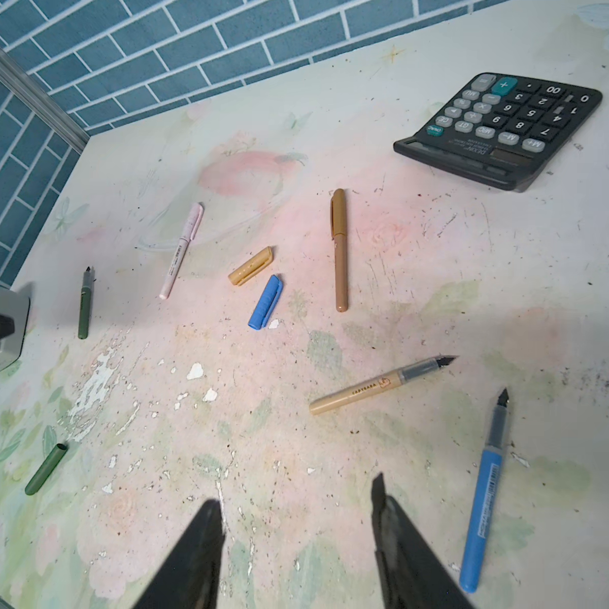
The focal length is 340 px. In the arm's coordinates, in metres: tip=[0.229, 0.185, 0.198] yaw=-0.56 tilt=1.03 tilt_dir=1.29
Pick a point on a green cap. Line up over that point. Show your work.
Green cap: at (45, 470)
Where the gripper would land: (403, 517)
Offset right in the picture ≈ -0.391 m
Offset up in the picture ≈ 0.049 m
Picture right, in the arm's axes = (cos(yaw), sin(yaw)) = (cos(-0.56), sin(-0.56)) = (0.847, -0.531)
Picture up, in the arm's axes = (-sin(yaw), cos(yaw)) = (0.531, 0.847)
Move = offset right * picture right + offset up * picture up = -0.391 * (0.847, -0.531) + 0.049 * (0.531, 0.847) = (-0.305, 0.249) m
New position = tip + move = (0.229, 0.185) + (-0.305, 0.249) = (-0.076, 0.434) m
Length of the move = sqrt((-0.305)^2 + 0.249^2) = 0.394 m
Lined up before the move (within 0.02 m)? 0.394 >= 0.02, so no
